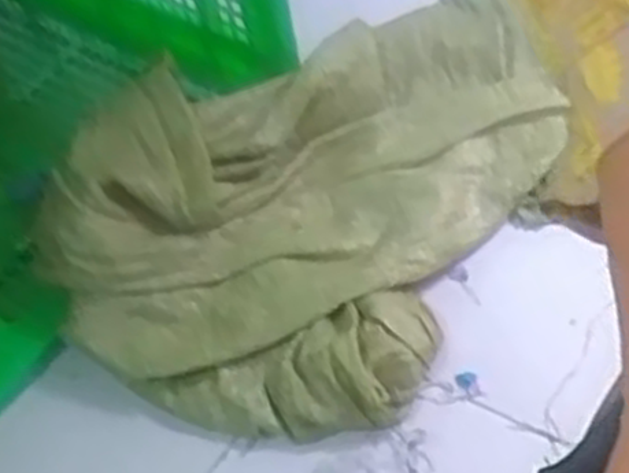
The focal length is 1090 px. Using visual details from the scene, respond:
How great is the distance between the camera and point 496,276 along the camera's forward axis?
0.955 meters

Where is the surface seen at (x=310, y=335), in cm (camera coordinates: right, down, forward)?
(-0.3, 8.1, 88.9)

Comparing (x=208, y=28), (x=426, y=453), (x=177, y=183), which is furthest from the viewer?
(x=208, y=28)

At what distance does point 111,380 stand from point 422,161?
34.1cm

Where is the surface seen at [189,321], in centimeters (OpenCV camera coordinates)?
(-10.3, 7.1, 91.4)

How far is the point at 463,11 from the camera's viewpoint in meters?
1.128

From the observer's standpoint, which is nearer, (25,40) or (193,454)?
(193,454)

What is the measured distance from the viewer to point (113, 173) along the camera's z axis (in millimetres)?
911

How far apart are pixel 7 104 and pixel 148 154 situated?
0.248 meters

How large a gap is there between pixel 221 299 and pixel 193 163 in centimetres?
12.3

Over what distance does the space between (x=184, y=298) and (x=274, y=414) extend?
134 mm

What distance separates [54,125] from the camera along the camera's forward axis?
3.596ft

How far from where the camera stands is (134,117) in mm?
928

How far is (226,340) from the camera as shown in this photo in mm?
897

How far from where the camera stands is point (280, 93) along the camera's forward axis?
104.4cm

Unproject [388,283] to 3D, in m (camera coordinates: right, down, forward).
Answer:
(0.062, 0.039, 0.914)

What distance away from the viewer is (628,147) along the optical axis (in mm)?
237

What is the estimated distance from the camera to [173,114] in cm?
95.4

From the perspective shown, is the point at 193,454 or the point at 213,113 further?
the point at 213,113

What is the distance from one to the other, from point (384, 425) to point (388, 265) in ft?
0.452

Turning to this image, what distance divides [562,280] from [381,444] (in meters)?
0.231

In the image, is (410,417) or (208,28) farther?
(208,28)

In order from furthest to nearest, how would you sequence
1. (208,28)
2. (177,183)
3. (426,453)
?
1. (208,28)
2. (177,183)
3. (426,453)
